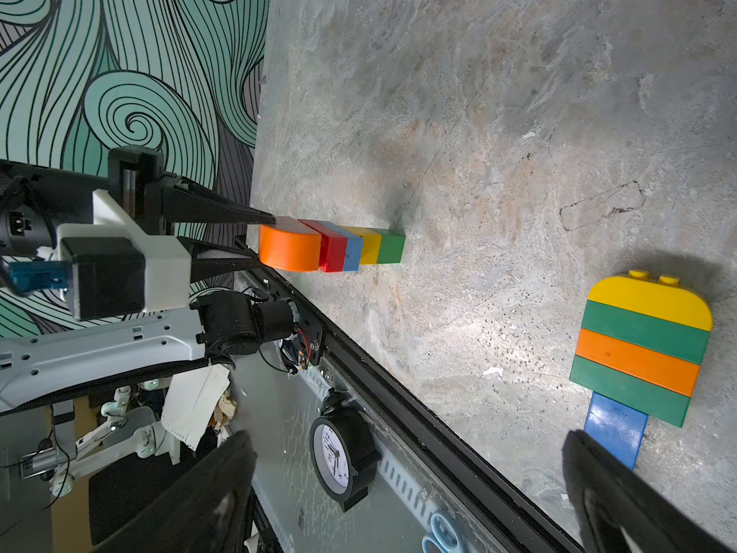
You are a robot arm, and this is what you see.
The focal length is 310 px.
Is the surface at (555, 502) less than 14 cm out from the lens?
No
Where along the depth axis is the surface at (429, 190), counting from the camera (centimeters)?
33.8 cm
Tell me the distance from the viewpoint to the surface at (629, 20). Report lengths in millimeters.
199 mm
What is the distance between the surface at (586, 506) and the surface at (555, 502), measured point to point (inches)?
9.2 in
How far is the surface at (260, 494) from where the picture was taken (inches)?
29.0 in
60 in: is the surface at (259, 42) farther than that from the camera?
No
